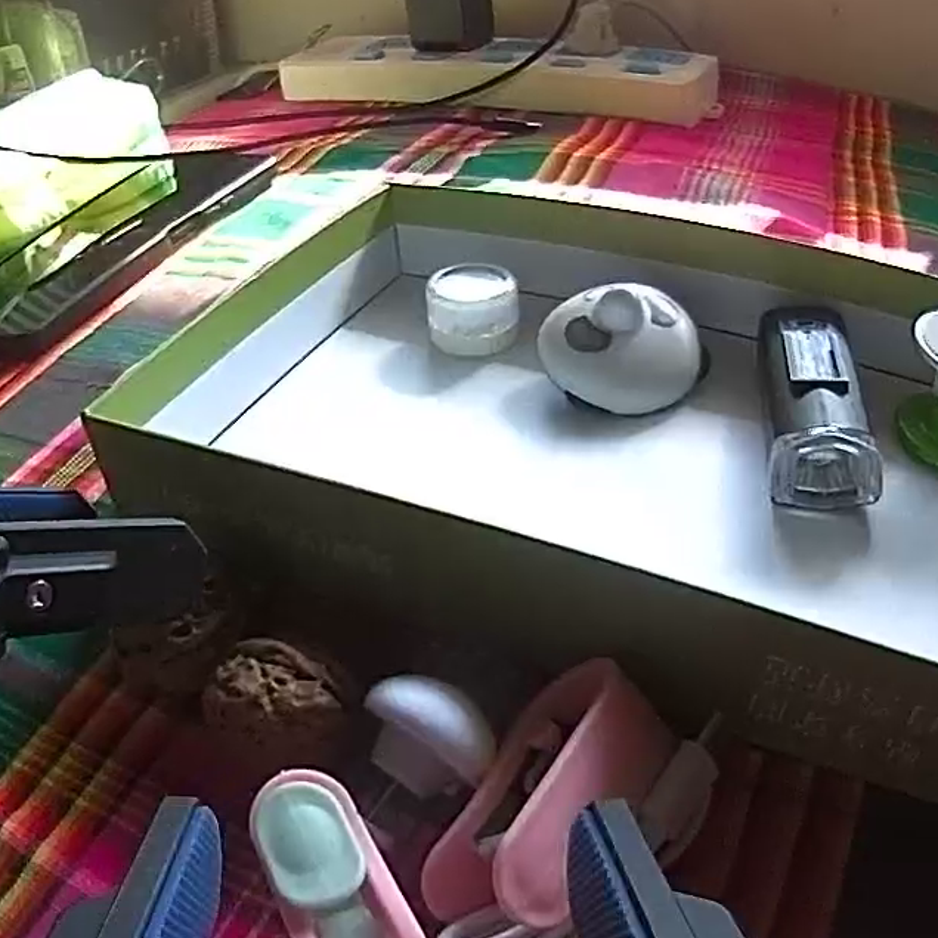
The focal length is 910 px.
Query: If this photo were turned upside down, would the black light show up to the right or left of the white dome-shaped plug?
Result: left
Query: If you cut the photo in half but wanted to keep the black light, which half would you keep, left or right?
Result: right
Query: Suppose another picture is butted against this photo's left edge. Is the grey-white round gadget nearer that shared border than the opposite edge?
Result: no
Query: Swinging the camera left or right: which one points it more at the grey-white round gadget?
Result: right
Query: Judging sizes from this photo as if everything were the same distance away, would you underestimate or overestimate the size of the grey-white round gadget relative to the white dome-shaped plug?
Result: underestimate
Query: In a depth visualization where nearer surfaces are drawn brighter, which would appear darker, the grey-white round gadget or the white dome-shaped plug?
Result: the grey-white round gadget
